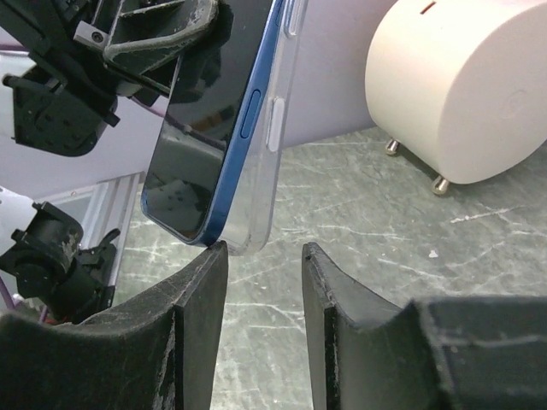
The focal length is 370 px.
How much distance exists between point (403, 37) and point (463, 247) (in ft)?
0.918

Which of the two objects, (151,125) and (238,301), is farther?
(151,125)

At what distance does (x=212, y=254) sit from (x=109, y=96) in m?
0.247

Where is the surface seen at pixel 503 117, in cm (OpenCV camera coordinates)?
(29.2, -11.1, 46.0)

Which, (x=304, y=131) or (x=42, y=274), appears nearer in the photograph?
(x=42, y=274)

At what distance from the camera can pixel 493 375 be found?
0.099 ft

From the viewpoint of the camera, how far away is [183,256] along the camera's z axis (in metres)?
0.553

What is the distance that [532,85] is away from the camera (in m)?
0.445

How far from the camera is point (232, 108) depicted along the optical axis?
0.136 meters

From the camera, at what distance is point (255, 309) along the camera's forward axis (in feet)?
1.515

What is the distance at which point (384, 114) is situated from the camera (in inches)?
21.42

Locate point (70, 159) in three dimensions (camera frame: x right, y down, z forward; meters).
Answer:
(-0.385, -0.087, 0.707)

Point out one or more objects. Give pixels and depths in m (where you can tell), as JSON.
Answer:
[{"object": "blue phone", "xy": [197, 162], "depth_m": 0.147}, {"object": "clear phone case", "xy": [277, 128]}]

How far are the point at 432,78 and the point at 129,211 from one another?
1.714 ft

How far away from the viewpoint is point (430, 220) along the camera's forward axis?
0.513m

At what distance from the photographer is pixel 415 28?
1.490ft

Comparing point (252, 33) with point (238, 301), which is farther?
point (238, 301)

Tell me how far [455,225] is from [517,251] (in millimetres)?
79
